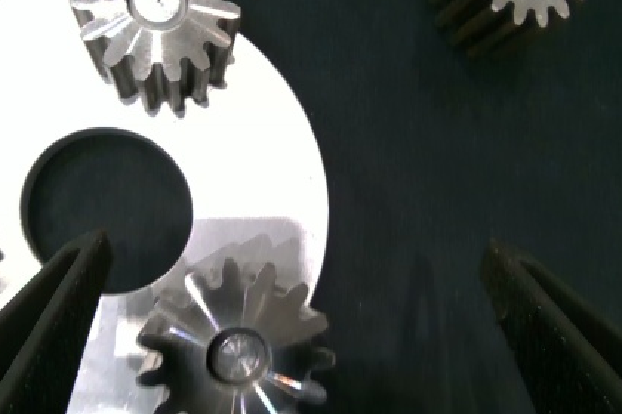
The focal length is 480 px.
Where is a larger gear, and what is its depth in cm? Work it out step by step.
Location: (159, 40)
Edges: (92, 55), (230, 55)
Apparent size = 230 - 92 = 138 px
Actual size ≈ 3.8 cm
Distance from the camera = focal length × actual size / apparent size = 480 × 3.8 / 138 = 13.2 cm
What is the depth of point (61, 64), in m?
0.143
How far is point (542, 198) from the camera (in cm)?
18.3
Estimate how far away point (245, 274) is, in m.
0.129
